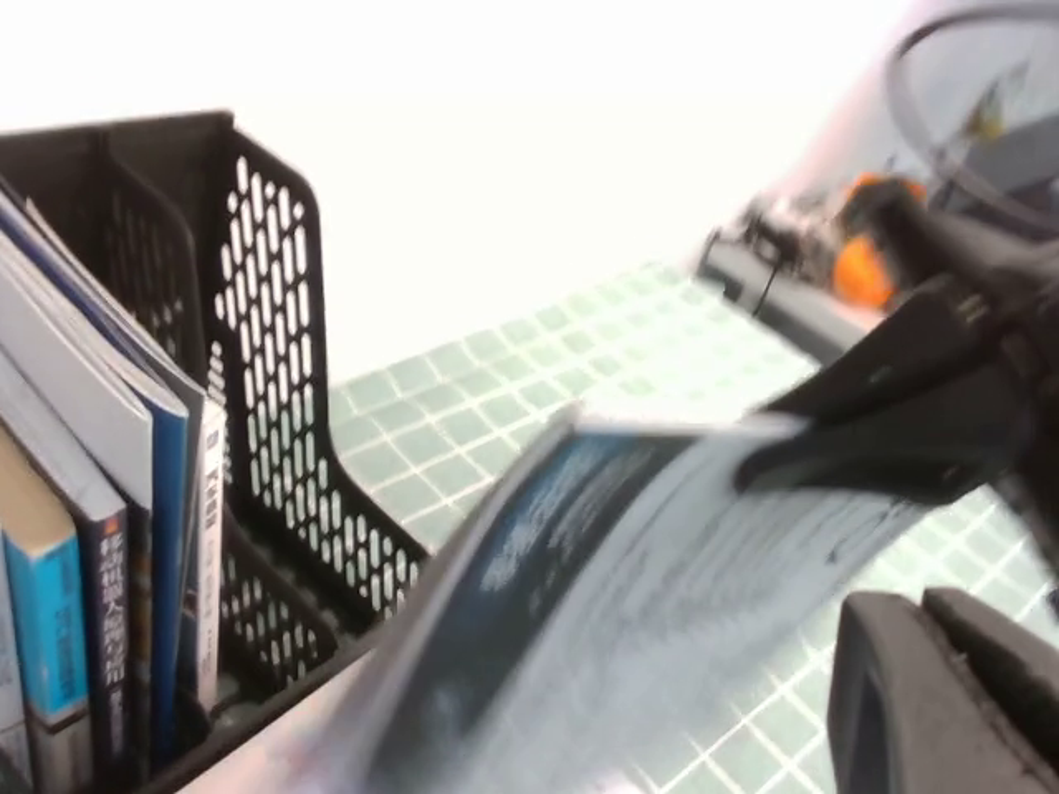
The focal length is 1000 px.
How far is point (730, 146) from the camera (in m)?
1.110
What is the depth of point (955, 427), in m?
0.256
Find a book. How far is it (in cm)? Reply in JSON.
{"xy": [42, 553], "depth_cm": 37.2}
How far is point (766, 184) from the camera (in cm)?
124.4
